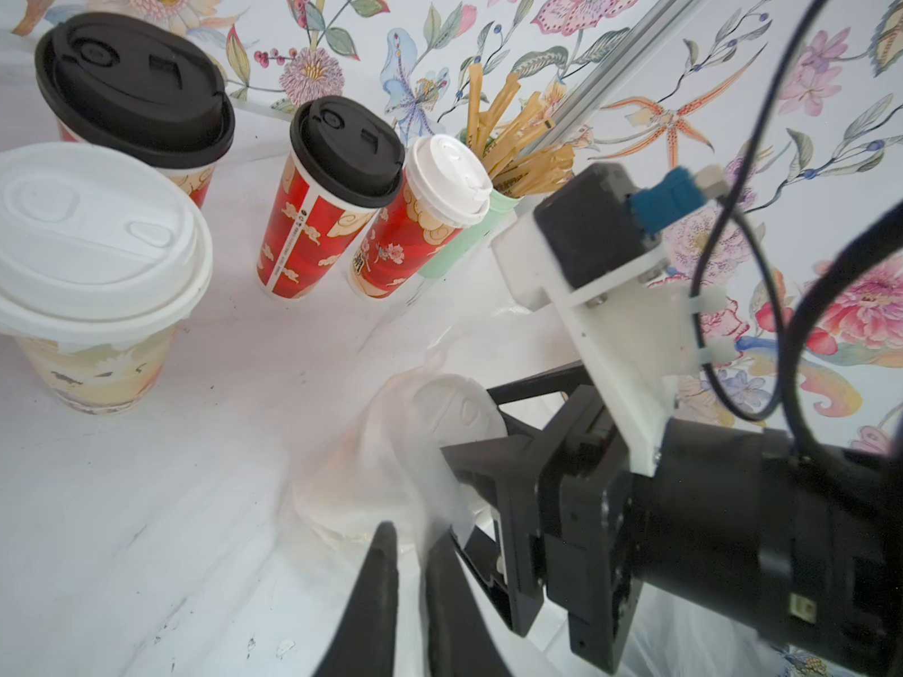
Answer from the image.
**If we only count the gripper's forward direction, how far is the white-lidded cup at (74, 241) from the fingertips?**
81 mm

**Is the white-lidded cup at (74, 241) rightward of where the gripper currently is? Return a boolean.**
false

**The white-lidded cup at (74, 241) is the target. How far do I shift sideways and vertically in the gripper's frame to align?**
left 129 mm; up 51 mm

